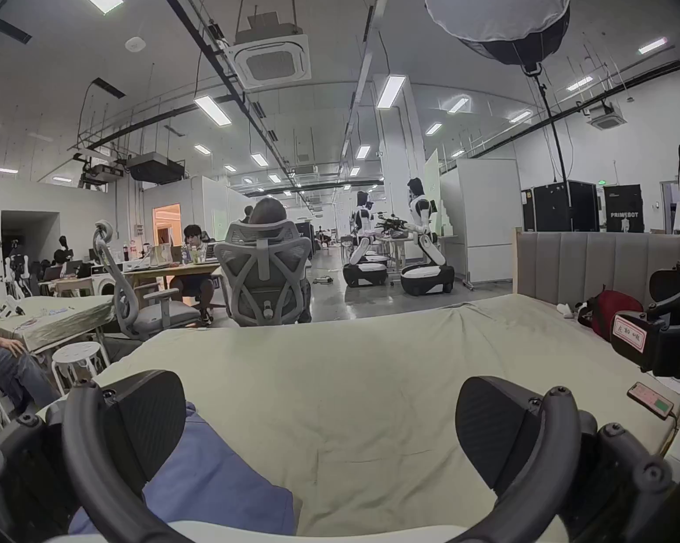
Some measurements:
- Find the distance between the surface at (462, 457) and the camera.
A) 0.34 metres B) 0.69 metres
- A
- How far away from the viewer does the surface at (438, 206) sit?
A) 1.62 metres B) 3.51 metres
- B
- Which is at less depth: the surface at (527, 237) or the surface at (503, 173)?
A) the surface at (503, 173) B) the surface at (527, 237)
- B
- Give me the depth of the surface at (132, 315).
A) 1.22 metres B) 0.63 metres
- A
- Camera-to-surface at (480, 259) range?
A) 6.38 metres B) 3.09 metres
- B
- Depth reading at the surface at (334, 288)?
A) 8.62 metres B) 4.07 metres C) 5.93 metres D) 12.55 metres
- B
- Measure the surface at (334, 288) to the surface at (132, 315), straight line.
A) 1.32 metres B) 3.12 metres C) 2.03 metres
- B
